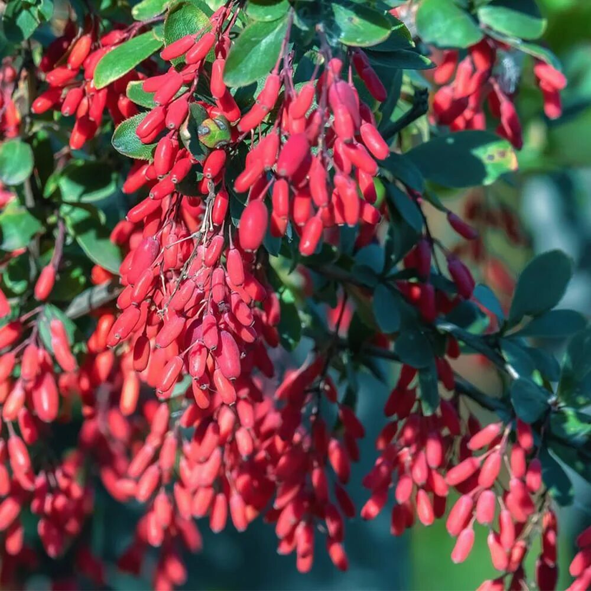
- camera depth of the cluster of red berries at <488, 90>: 30.1 cm
- the spot at pixel <521, 361> distance from lens: 26.7 cm
- distance camera to the red elongated fruit at <46, 398>: 26.8 cm
- farther one between the spot at pixel <182, 155> and the green leaf at <464, 158>: The green leaf at <464, 158>
- range to the spot at pixel <560, 445>: 26.8 cm
- distance the red elongated fruit at <46, 398> to the cluster of red berries at <488, 90>: 12.3 cm
- the spot at pixel <195, 44> depth (from camera): 21.7 cm
